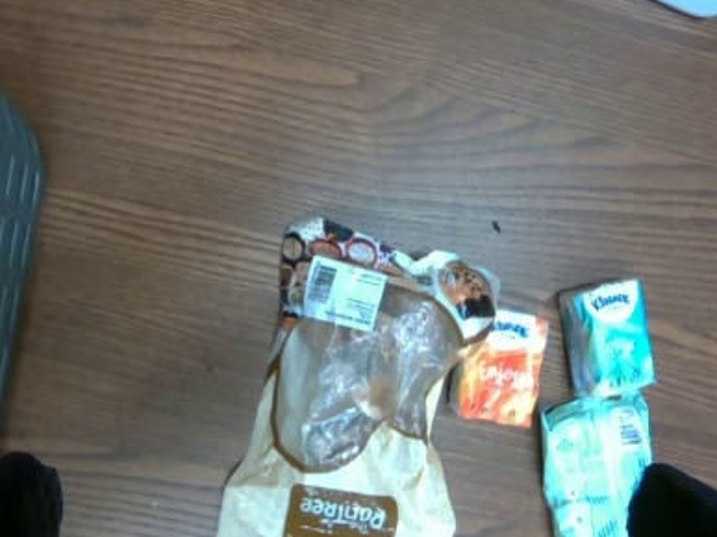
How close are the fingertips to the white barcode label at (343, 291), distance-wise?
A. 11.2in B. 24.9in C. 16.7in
A
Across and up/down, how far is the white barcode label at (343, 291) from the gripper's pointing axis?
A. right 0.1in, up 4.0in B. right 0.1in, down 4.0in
B
